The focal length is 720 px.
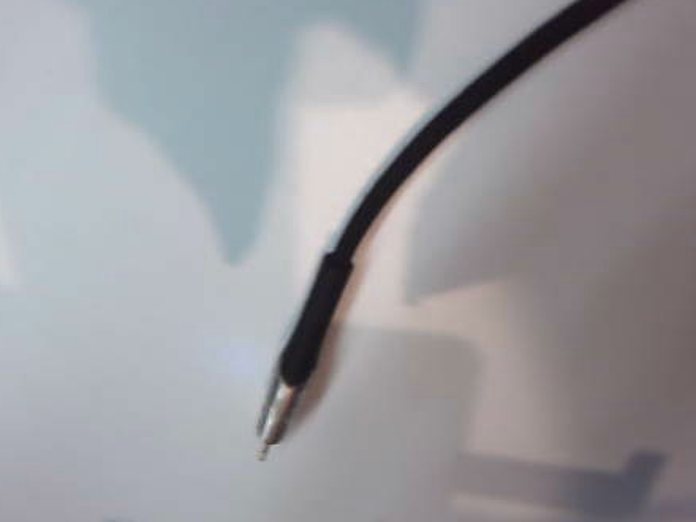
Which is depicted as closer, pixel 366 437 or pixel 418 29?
pixel 418 29

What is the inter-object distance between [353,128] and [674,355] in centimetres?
7.0

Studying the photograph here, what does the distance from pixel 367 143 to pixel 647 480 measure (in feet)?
0.299

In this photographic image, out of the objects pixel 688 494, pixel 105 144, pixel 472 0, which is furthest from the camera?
pixel 688 494

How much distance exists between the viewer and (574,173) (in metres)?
0.113

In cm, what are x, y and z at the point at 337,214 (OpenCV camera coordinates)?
(-0.2, -0.8, 12.4)

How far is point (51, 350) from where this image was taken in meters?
0.154

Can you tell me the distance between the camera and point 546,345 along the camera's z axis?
0.133 meters

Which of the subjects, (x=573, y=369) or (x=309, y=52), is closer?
(x=309, y=52)

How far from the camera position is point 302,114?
11.4cm

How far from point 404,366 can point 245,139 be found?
0.054 meters

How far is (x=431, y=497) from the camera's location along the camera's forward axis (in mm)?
162

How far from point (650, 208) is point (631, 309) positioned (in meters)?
0.020

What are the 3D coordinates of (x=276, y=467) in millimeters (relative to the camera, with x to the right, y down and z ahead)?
(-17, 47, 165)

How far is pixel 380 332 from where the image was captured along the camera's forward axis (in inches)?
5.41

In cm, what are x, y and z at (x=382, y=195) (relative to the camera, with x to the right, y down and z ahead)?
(0.6, -1.1, 11.9)

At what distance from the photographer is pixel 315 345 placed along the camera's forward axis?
0.135 meters

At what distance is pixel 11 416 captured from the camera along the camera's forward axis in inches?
6.67

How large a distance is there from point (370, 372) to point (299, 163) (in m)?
0.047

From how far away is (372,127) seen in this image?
11.4 cm

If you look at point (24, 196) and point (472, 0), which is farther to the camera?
point (24, 196)

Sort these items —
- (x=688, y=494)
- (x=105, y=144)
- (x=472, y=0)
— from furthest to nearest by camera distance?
(x=688, y=494) → (x=105, y=144) → (x=472, y=0)

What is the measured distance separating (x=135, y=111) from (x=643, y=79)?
0.078 meters
